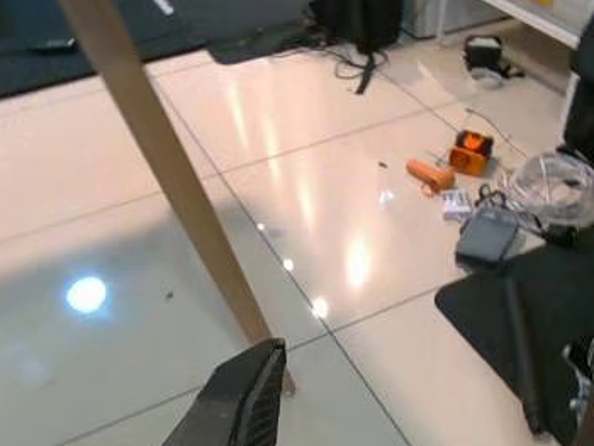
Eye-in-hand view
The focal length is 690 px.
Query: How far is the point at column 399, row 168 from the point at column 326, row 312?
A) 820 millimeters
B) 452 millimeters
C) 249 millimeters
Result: B
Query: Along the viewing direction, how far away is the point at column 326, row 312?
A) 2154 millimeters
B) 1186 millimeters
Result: B
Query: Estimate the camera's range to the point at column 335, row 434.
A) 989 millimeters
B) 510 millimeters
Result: A
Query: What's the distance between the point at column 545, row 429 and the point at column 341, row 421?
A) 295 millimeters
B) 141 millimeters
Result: A
